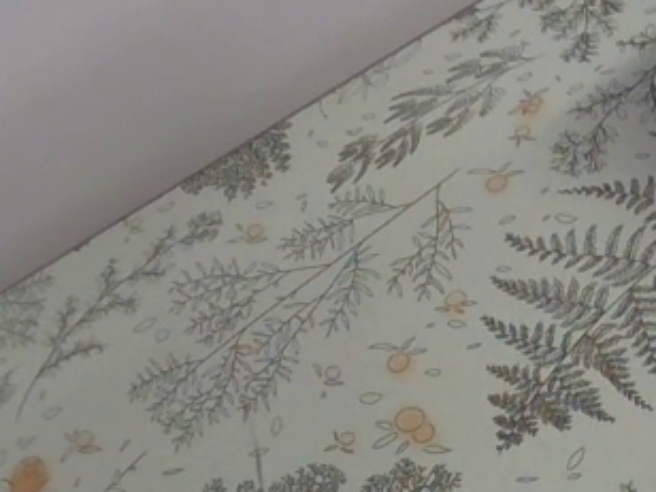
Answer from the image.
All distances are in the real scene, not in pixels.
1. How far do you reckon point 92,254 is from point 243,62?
4.5 inches.
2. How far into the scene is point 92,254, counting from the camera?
17.1 inches.
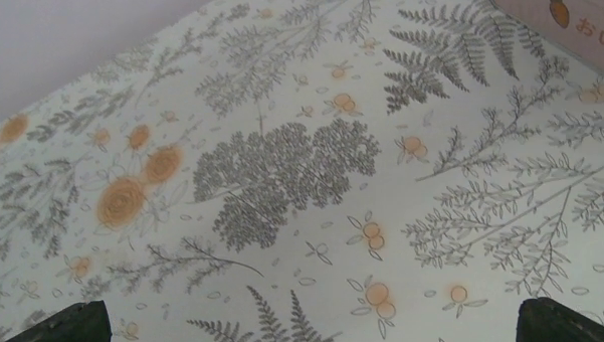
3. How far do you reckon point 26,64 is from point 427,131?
13.9 inches.
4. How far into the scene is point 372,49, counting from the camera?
12.4 inches.
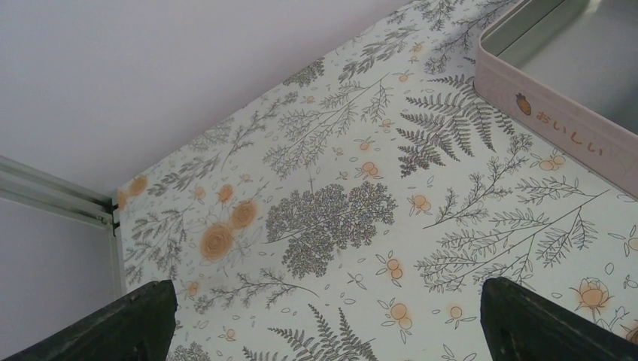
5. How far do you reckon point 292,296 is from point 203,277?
4.0 inches.
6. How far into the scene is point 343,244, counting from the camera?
11.7 inches.
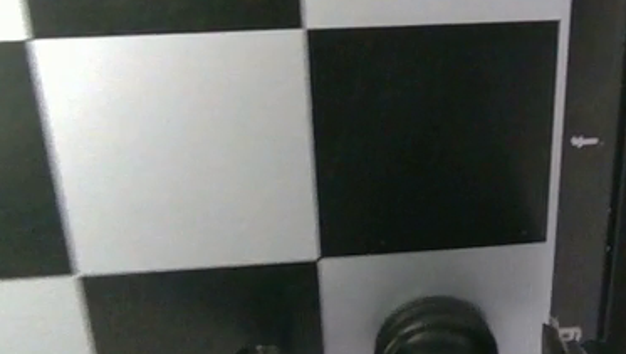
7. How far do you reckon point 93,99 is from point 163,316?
1.2 inches.
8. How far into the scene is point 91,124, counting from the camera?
3.6 inches.
